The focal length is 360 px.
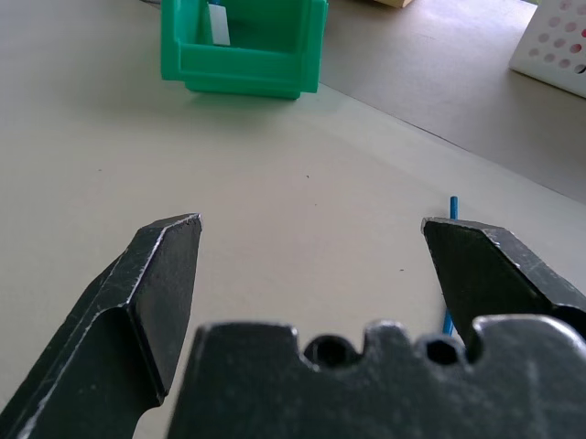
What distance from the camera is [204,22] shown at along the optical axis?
1.103 ft

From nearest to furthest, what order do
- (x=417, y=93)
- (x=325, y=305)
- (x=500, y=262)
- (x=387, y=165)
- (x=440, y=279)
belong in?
(x=500, y=262), (x=440, y=279), (x=325, y=305), (x=387, y=165), (x=417, y=93)

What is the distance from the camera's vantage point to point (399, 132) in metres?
0.31

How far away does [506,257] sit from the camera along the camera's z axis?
6.8 centimetres

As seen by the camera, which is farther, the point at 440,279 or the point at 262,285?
the point at 262,285

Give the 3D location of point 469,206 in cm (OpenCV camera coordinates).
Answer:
(13.0, -0.9, 25.8)

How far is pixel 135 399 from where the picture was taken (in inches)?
2.54

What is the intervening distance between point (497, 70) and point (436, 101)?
0.11 metres

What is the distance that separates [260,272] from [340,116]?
0.566ft

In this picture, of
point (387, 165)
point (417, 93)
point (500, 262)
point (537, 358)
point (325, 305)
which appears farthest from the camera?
point (417, 93)

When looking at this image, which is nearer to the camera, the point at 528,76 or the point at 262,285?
the point at 262,285

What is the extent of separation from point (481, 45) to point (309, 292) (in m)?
0.40

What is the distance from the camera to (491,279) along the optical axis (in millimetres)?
72

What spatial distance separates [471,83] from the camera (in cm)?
37.3

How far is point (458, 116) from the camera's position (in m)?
0.33

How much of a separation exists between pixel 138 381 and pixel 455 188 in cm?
26.0

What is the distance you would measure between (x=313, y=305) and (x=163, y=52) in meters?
0.22

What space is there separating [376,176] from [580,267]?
0.14 metres

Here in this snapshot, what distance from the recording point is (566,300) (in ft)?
0.19

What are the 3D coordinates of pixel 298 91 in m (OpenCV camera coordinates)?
(0.008, -0.105, 0.297)

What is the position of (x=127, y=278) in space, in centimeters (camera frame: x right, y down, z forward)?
(-2.8, 1.1, 6.4)

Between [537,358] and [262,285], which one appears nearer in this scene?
[537,358]

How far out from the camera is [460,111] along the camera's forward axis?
1.112 feet
